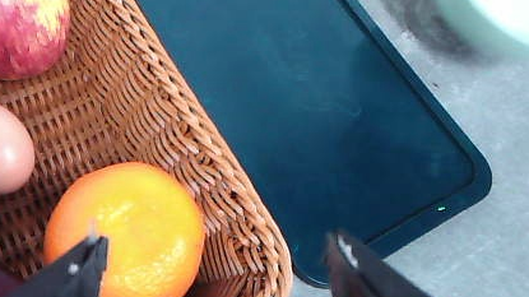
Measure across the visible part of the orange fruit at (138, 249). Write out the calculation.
Real size ≈ 7.5 cm
Opposite edges: (74, 182), (182, 296)
Size in the image = sqrt((182 - 74)^2 + (296 - 182)^2) = 157 px
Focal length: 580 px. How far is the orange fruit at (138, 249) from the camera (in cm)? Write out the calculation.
Distance = focal length * real size / size in the image = 580 * 7.5 / 157 = 27.7 cm
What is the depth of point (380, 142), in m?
0.40
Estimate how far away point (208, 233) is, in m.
0.31
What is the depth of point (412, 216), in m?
0.38
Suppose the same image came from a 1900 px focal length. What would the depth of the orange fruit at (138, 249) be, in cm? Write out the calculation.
Distance = focal length * real size / size in the image = 1900 * 7.5 / 157 = 90.8 cm
